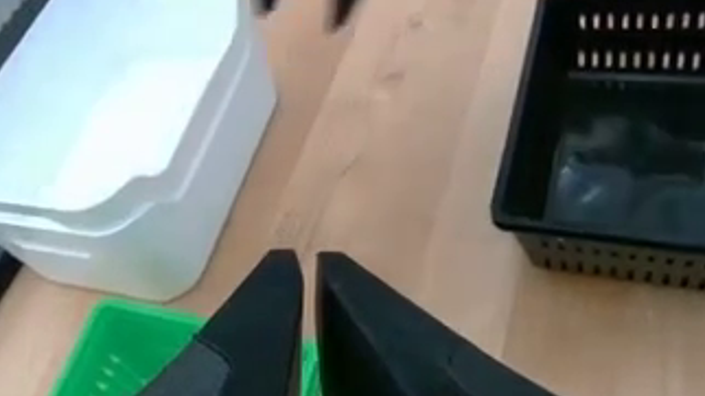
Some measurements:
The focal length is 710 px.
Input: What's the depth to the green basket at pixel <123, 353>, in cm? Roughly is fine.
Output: Roughly 33 cm
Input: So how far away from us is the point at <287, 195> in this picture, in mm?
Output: Roughly 433 mm
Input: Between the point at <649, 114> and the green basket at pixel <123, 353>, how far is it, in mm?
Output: Roughly 301 mm
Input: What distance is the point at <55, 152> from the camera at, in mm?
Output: Roughly 451 mm
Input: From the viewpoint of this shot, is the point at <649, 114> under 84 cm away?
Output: Yes
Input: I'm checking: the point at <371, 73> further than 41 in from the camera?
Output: No
